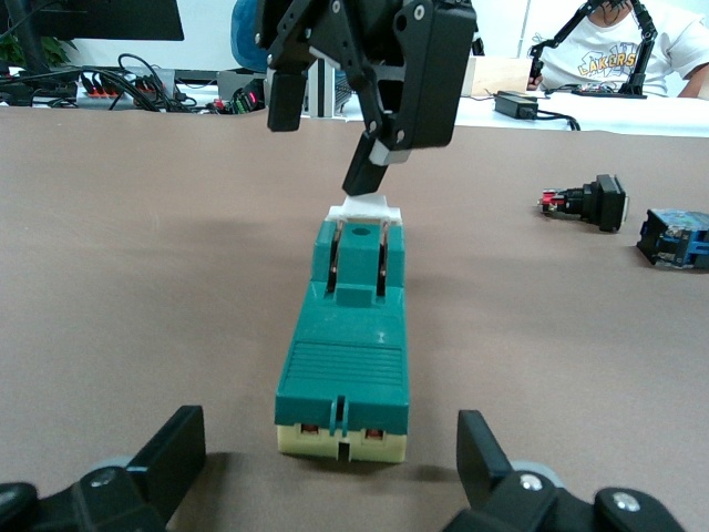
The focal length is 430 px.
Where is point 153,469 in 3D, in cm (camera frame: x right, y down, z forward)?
(-5.5, 5.4, 11.5)

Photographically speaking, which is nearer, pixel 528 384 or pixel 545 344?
pixel 528 384

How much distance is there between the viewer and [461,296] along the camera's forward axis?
24.5 centimetres

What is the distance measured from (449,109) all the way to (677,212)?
21.3cm

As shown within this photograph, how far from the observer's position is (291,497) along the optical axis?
0.135 meters

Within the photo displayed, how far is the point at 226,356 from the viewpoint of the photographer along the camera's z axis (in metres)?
0.192

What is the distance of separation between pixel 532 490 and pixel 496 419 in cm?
6.7

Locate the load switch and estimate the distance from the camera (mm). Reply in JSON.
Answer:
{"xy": [343, 355], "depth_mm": 150}

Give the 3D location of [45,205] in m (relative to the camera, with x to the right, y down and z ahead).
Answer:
(-0.246, -0.051, 0.336)

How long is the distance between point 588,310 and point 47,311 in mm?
286

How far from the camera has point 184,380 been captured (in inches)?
7.01

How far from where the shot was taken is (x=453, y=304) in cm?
23.8

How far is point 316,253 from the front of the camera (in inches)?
7.46

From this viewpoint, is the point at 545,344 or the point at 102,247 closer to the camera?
the point at 545,344

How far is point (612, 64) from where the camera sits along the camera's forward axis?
4.821 ft

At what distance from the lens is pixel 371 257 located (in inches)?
7.38

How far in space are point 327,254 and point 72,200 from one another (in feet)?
0.904

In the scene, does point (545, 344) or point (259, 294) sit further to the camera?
point (259, 294)
